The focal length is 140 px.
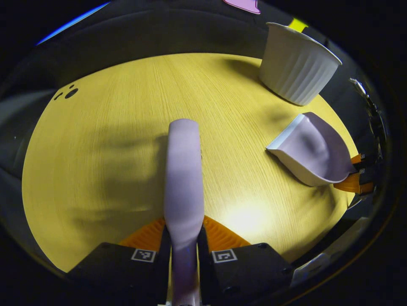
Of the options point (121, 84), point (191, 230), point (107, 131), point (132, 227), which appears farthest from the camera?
point (121, 84)

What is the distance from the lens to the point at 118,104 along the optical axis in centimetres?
20.1

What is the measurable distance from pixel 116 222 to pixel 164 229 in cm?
7.8

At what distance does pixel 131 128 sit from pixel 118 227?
15.8 centimetres

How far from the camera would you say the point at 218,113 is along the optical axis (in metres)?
0.21

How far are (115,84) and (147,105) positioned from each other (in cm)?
14.7

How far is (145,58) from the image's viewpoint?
315 millimetres

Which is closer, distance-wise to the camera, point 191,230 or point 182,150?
point 191,230

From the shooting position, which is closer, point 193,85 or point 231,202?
point 231,202

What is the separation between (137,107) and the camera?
0.20 m

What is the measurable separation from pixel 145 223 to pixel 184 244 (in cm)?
6.5

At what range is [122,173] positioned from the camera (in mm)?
147

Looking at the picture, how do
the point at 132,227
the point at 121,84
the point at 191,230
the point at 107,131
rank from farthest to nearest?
the point at 121,84, the point at 107,131, the point at 132,227, the point at 191,230

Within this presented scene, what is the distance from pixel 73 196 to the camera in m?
0.12

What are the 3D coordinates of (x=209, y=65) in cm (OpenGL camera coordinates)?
(2.8, 26.4, -29.4)

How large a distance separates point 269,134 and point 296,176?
0.09 metres

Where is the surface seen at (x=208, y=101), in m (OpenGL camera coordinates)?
(0.011, 0.099, -0.218)

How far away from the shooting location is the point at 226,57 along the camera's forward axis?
1.147ft

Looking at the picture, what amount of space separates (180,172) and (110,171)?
0.11 meters

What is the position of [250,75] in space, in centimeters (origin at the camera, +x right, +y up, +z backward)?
(13.4, 23.3, -29.3)

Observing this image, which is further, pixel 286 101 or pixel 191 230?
pixel 286 101

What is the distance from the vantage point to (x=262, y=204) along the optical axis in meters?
0.15

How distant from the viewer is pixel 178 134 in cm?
13.0
